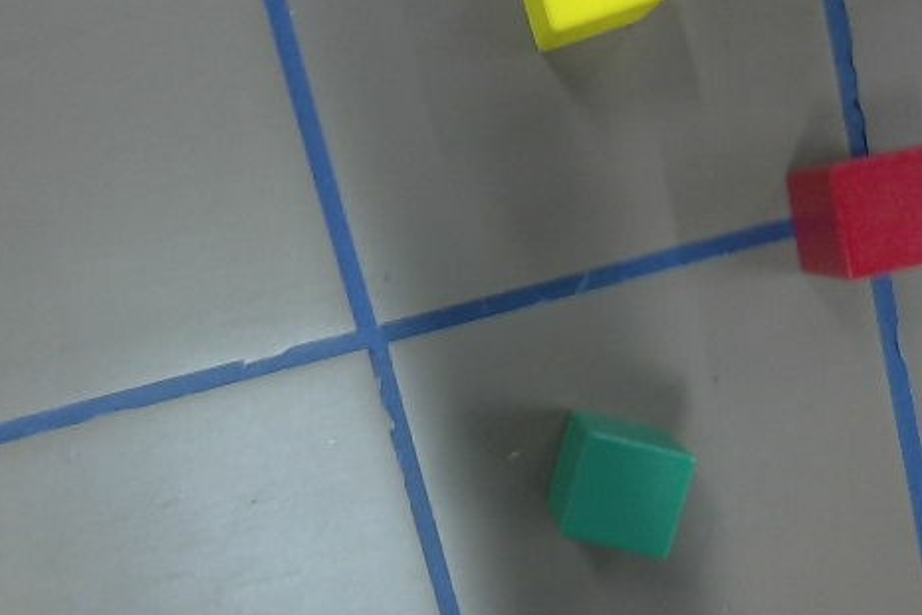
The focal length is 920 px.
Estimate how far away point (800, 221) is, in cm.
42.2
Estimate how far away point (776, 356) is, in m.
0.441
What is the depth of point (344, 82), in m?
0.420
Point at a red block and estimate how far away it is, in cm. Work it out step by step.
Location: (873, 217)
Edge pixels: (863, 160), (885, 273)
Apparent span = √((885 - 863)² + (273 - 160)²) = 115 px
Actual span ≈ 4.8 cm
Depth = focal length × actual span / apparent span = 920 × 4.8 / 115 = 38.4 cm
